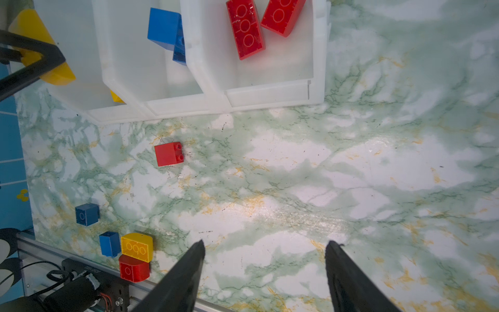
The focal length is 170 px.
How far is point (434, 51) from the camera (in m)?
0.178
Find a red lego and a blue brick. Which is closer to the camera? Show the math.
Red lego: at (250, 43), depth ≈ 20.5 cm
Blue brick: at (110, 237), depth ≈ 32.7 cm
Depths: 20.5 < 32.7
Closer: red lego
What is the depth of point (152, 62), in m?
0.247
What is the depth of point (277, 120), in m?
0.229
